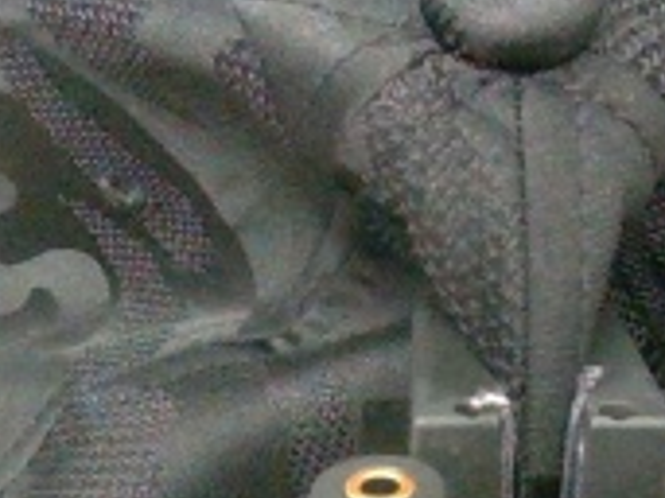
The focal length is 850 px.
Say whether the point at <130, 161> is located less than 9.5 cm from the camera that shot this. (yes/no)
No.
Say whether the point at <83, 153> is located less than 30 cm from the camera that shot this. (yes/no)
Yes.
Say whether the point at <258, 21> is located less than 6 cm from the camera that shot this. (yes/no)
No.
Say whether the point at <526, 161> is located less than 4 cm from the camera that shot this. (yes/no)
No.
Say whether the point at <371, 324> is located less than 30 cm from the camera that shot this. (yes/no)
Yes.
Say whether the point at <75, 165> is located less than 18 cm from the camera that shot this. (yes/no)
Yes.
